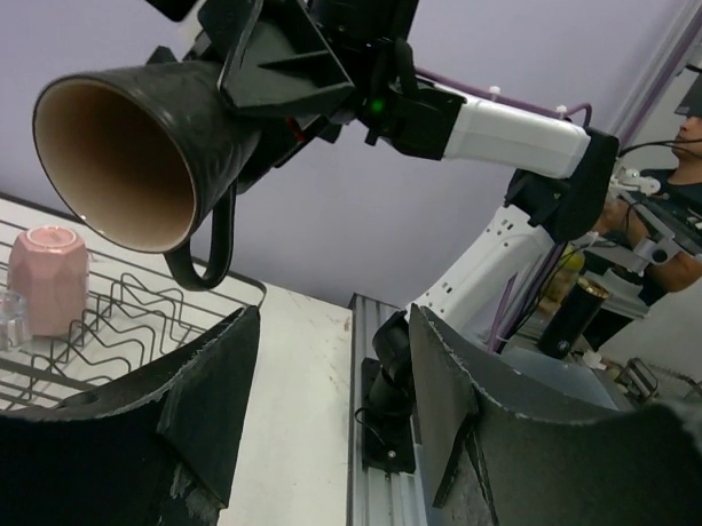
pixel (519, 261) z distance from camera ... 518 millimetres.
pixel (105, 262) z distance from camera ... 714 millimetres.
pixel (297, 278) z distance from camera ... 884 millimetres.
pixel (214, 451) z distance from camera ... 103 millimetres.
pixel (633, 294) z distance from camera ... 1269 millimetres.
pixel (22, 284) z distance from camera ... 483 millimetres.
